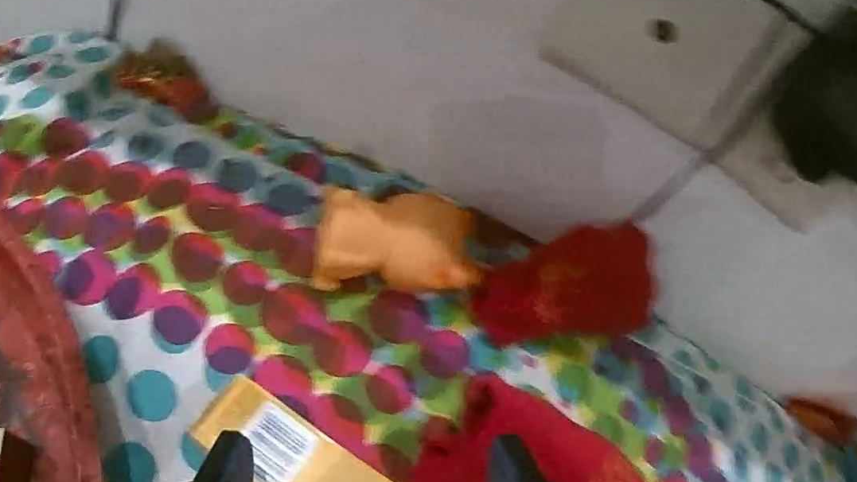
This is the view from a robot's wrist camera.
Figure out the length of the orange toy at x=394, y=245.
7 cm.
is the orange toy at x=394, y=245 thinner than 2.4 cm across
No.
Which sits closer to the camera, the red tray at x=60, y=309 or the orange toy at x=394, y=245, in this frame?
The red tray.
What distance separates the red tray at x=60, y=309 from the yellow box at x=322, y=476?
13 cm.
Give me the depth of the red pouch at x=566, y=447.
17 cm.
